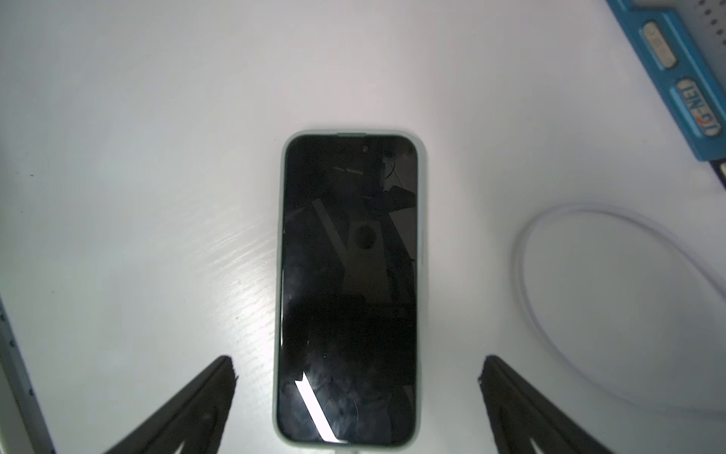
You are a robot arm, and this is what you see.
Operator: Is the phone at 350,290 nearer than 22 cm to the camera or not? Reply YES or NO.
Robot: YES
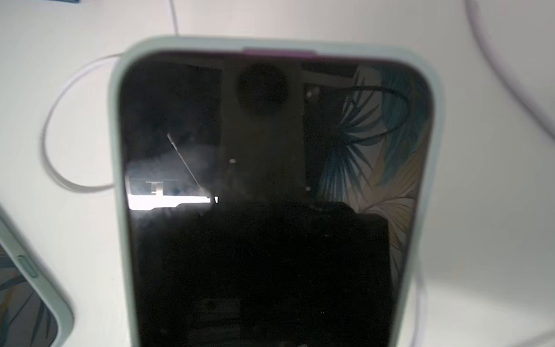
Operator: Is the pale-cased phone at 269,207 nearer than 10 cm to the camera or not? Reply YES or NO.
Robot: YES
